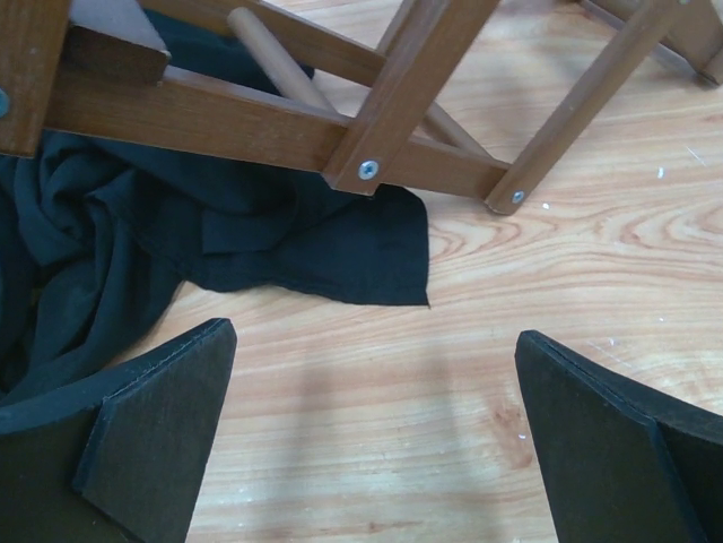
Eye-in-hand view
Between the spot at 25,451 and the spot at 643,149, the lens is nearest to the spot at 25,451.
Relative to the camera, the spot at 302,260 sits at a depth of 9.9 inches.
Weighing the spot at 688,328 against the spot at 641,485 for camera distance, the nearer is the spot at 641,485.
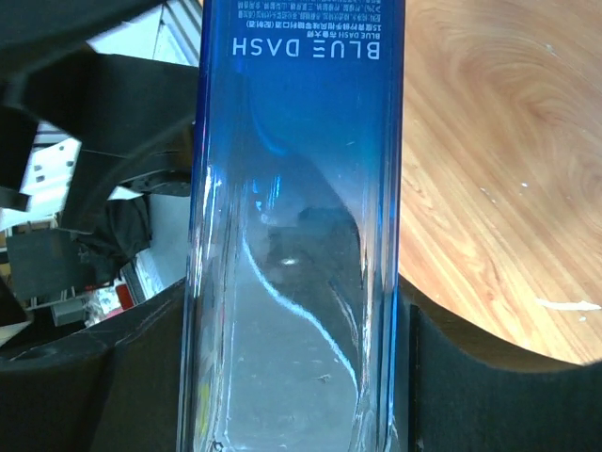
Between the spot at 139,153 and the spot at 361,378, the lens is nearest to the spot at 361,378.
Relative to the camera, the spot at 408,250 sits at a depth of 12.3 inches.
Weighing the spot at 155,77 against the spot at 300,98 for camera distance, the nearer is the spot at 300,98.
